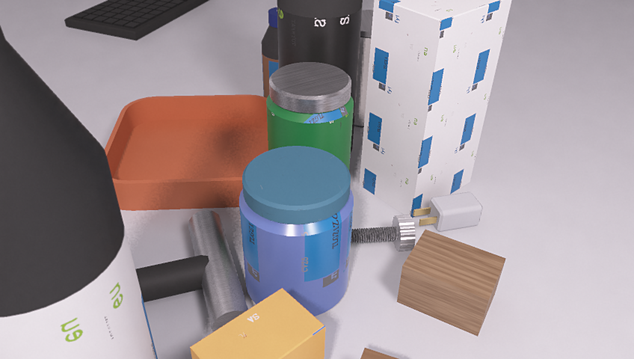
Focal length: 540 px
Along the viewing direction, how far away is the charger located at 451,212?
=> 45.4 centimetres.
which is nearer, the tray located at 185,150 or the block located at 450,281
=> The block.
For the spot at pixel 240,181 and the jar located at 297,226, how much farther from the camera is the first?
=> 13.6 centimetres.
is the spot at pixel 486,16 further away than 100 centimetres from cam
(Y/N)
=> N.
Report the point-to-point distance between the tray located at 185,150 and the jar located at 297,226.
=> 25.8 centimetres.
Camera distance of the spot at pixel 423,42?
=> 39.3 centimetres.
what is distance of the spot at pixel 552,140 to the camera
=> 59.1 centimetres.
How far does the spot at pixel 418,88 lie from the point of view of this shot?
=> 41.4 centimetres.
